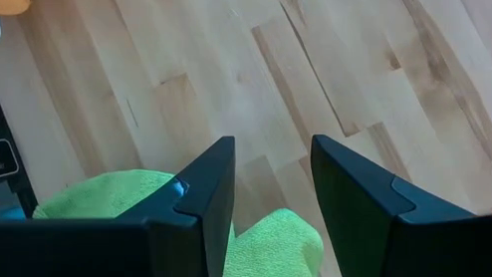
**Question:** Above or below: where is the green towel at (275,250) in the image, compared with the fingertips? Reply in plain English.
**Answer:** The green towel at (275,250) appears below the fingertips in the image.

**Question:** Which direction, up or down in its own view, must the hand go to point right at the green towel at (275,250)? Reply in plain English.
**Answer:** Pointing the TCP at the green towel at (275,250) means moving it in the image down.

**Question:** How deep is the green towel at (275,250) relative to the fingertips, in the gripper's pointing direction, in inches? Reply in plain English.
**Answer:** Projected onto the approach axis, the distance from the fingertips to the green towel at (275,250) comes to 4.0 in.

